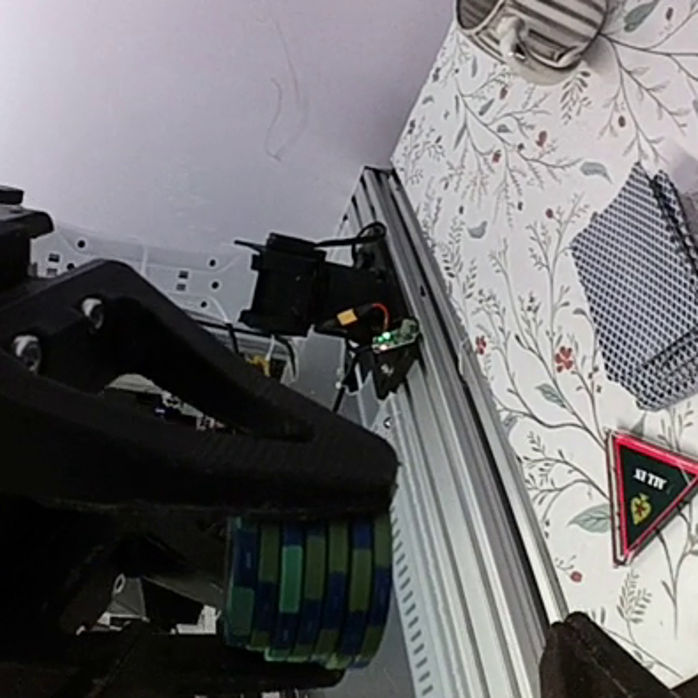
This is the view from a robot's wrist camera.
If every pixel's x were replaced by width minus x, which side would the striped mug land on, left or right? left
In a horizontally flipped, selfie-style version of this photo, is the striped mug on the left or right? left
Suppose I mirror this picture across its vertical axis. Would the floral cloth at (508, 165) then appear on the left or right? left
